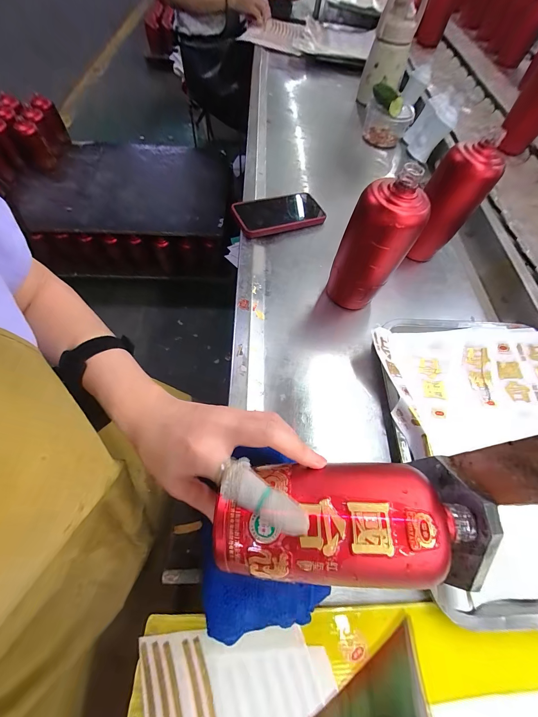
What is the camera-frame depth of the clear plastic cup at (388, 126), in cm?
71.5
